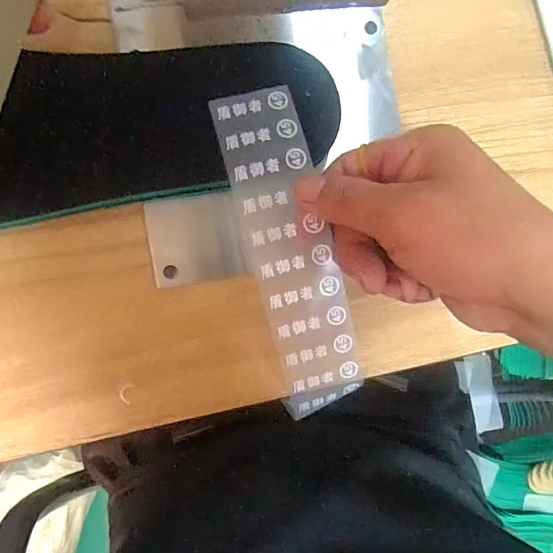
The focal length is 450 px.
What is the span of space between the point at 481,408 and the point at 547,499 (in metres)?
0.572

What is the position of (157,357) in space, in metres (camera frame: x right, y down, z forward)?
(-0.061, 0.042, 0.232)

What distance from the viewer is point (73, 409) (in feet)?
0.736

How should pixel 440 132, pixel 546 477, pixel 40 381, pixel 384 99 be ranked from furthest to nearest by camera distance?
pixel 546 477 > pixel 384 99 > pixel 40 381 > pixel 440 132

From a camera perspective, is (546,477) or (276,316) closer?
(276,316)

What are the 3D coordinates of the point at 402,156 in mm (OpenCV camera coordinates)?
(54, -51, 193)

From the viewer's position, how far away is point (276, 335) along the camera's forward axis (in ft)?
0.752

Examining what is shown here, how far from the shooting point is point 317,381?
9.50 inches

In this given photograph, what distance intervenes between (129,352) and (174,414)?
4.0cm

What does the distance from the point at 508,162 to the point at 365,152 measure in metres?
0.109

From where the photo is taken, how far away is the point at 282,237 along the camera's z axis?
220 mm

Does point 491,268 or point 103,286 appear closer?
point 491,268

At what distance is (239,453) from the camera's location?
35.7 cm

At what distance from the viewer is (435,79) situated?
0.847 feet

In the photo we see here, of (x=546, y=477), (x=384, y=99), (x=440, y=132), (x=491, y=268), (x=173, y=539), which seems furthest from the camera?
(x=546, y=477)

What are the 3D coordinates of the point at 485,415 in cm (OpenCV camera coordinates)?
(27.8, 18.5, 60.0)

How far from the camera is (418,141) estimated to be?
0.189 metres

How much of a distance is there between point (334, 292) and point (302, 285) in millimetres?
17

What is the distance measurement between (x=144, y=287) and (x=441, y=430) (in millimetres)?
336

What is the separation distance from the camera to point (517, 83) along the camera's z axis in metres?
0.263

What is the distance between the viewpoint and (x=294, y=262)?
222mm

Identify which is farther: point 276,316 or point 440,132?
point 276,316

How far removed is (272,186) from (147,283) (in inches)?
3.20
